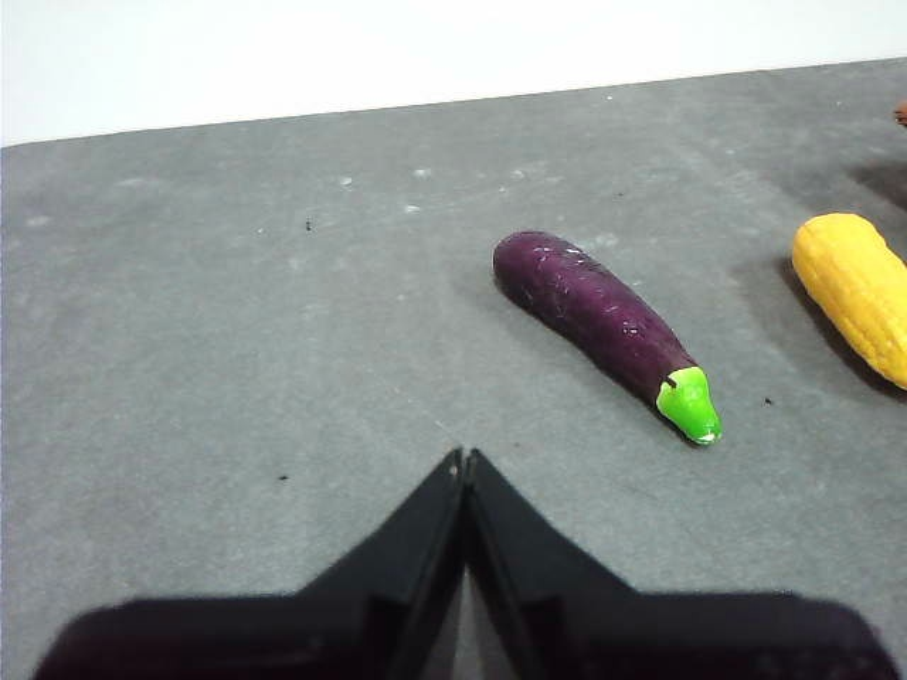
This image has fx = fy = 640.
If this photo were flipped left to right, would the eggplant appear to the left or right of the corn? right
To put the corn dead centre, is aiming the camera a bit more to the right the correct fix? yes
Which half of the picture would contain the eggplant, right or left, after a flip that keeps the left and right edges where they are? right
